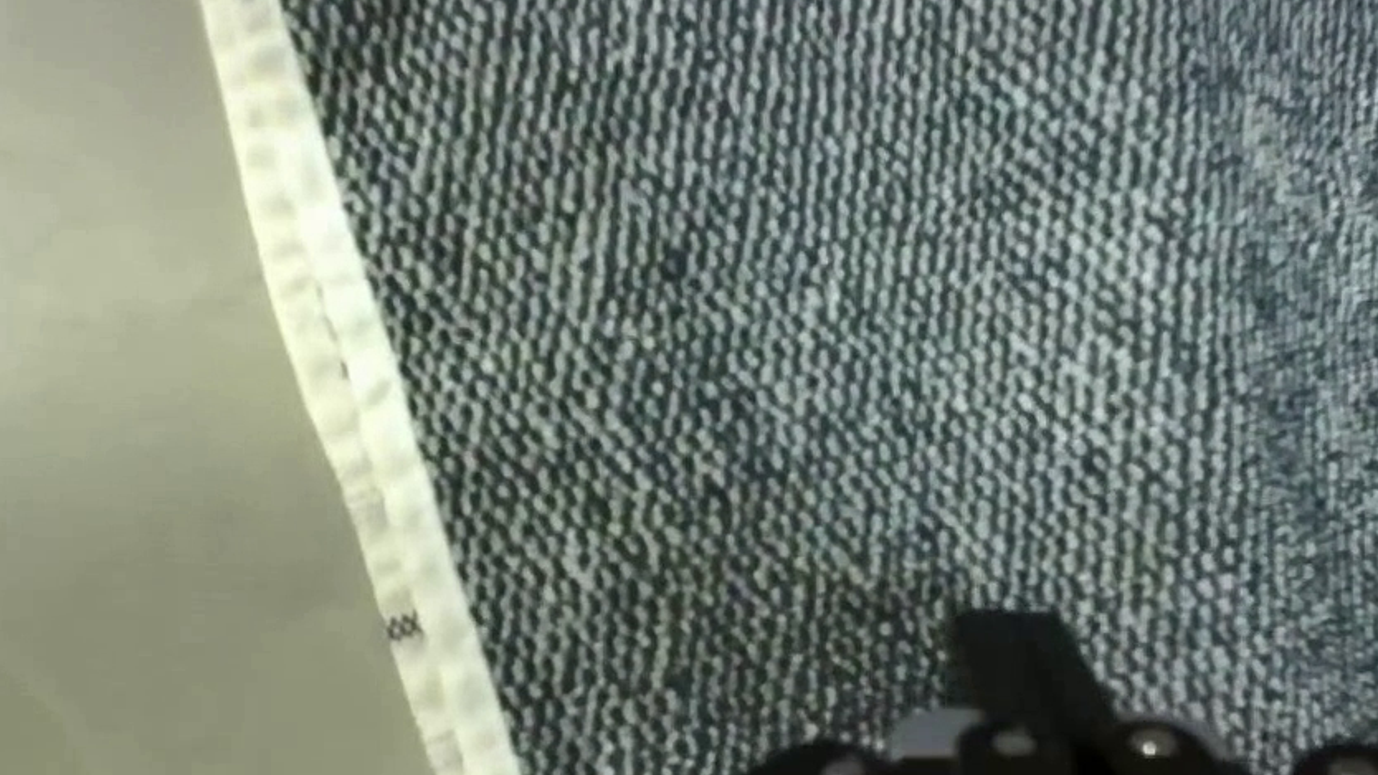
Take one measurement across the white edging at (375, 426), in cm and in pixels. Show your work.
Physical size ≈ 1.5 cm
Endpoints: (320, 444), (410, 415)
Apparent size = √((410 - 320)² + (444 - 415)²) = 95 px
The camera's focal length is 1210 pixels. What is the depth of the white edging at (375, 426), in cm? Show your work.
Distance = focal length × physical size / apparent size = 1210 × 1.5 / 95 = 19.1 cm
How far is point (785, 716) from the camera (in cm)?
18.7
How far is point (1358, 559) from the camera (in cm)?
20.6
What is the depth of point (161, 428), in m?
0.180
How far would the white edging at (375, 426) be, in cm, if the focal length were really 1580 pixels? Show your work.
Distance = focal length × physical size / apparent size = 1580 × 1.5 / 95 = 24.9 cm
